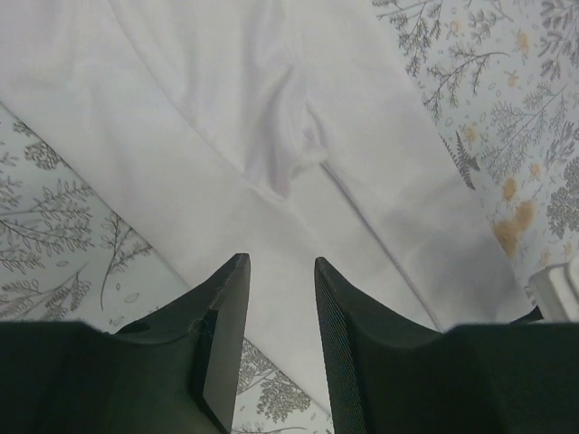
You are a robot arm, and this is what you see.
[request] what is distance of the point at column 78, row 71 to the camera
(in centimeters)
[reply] It's about 19.9 centimeters away.
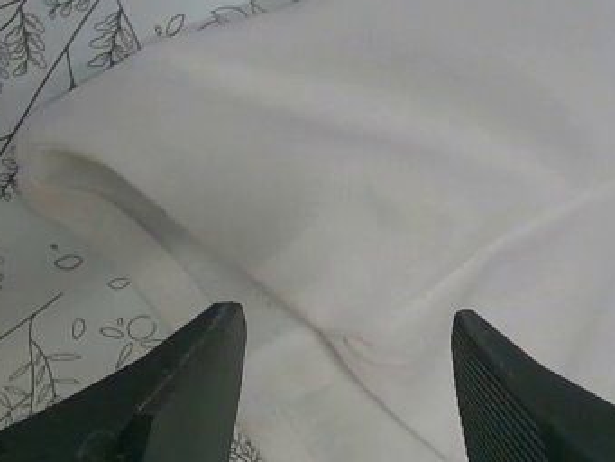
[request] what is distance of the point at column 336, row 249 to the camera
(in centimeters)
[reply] It's about 22.4 centimeters away.
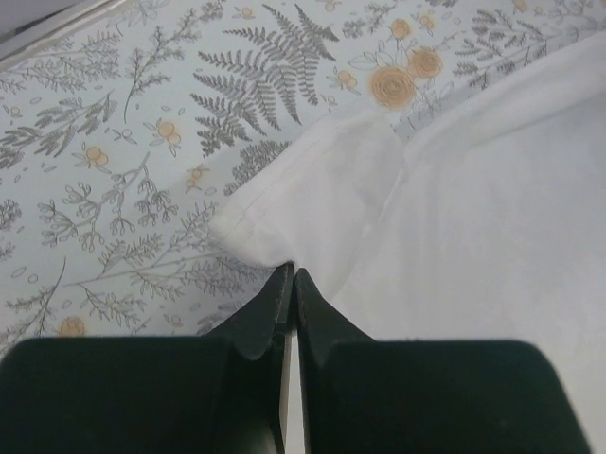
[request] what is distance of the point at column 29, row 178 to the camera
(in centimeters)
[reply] It's about 27.7 centimeters away.
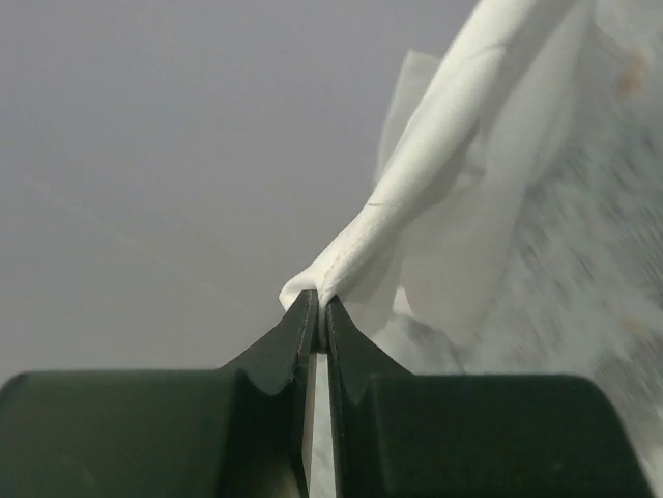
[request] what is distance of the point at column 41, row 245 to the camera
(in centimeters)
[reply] It's about 43.8 centimeters away.
